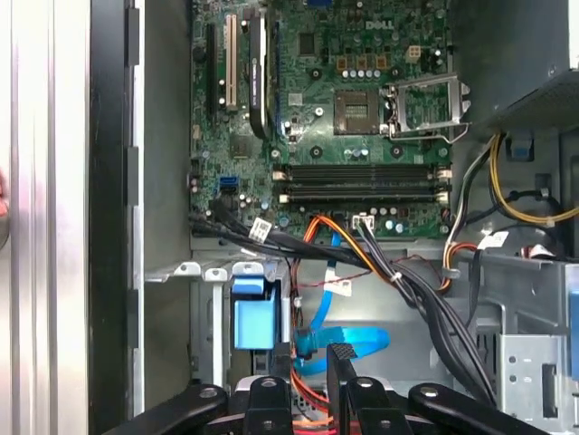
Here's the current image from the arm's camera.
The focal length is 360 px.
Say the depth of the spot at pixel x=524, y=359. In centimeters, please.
About 18.8cm.
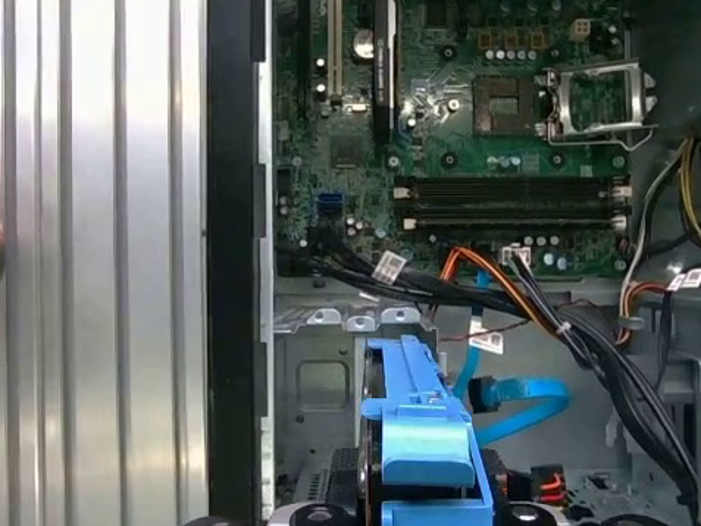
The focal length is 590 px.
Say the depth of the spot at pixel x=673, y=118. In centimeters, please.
About 34.9cm.
